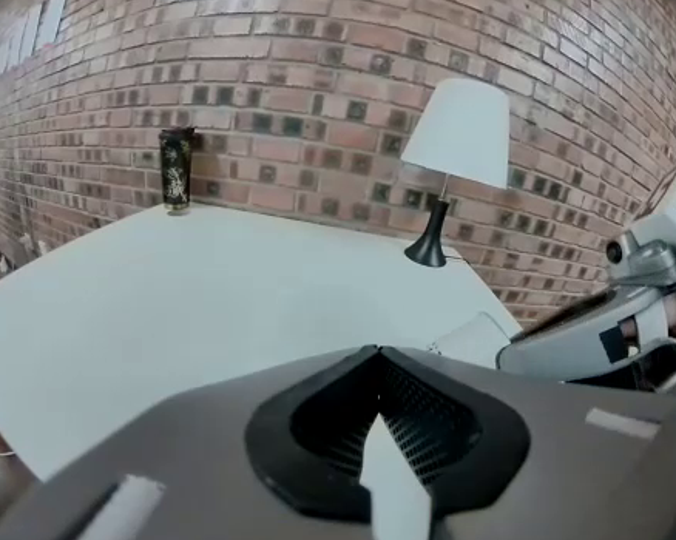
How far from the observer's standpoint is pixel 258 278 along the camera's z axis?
1.165 feet

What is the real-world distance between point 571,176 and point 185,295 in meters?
0.956

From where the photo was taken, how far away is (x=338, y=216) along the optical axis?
590 mm

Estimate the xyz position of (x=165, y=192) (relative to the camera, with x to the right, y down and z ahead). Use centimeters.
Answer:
(-43.9, -17.9, 51.2)

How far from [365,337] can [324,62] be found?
22.66 inches

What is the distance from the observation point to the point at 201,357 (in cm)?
22.0

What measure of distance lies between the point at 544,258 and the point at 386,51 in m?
0.770

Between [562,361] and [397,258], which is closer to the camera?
[562,361]

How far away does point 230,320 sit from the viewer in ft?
0.894

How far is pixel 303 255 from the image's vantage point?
44.1cm

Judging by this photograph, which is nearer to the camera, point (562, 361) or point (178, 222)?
point (562, 361)

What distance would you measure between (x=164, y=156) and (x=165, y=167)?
0.026 metres

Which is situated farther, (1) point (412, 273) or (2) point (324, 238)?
(2) point (324, 238)

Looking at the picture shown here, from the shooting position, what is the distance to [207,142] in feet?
1.738

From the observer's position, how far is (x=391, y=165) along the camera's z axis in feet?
1.688

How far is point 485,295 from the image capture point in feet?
1.282

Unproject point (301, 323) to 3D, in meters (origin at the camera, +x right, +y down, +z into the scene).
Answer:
(-0.045, 0.065, 0.288)

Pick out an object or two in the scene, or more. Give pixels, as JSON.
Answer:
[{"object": "cup", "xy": [477, 340]}]
